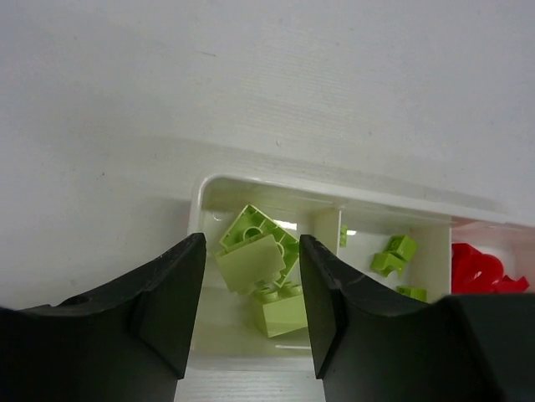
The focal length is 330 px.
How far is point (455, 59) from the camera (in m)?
0.306
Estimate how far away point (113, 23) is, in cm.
22.2
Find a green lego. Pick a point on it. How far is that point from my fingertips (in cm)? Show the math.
Where the fingertips would meet: at (256, 241), depth: about 14.9 cm
Green lego: at (279, 313), depth: about 18.9 cm
Forward = object depth - fingertip depth = 18.9 - 14.9 = 4.0 cm
Right of the fingertips: about 1.2 cm
Down from the fingertips: about 4.6 cm
Distance = sqrt(forward^2 + right^2 + down^2) = sqrt(4.0^2 + 1.2^2 + 4.6^2) = 6.2 cm
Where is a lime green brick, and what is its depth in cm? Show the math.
Position in the image: (385, 263)
Edge pixels: (373, 260), (403, 270)
Span in the image = sqrt((403 - 373)^2 + (270 - 260)^2) = 32 px
Real span: about 2.2 cm
Depth = focal length * real span / span in the image = 330 * 2.2 / 32 = 22.7 cm
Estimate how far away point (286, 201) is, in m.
0.197
